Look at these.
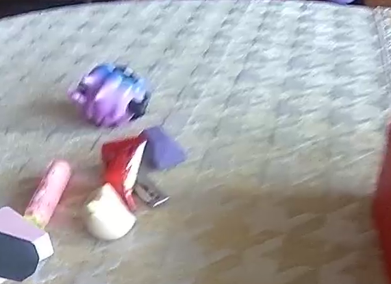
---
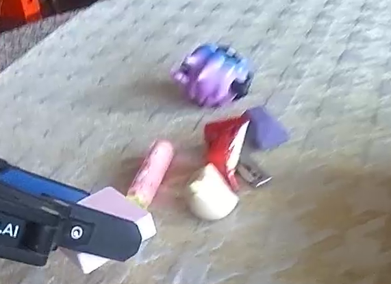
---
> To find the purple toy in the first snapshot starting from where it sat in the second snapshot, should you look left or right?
left
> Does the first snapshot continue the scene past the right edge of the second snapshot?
yes
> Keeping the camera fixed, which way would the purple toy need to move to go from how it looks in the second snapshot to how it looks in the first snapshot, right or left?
left
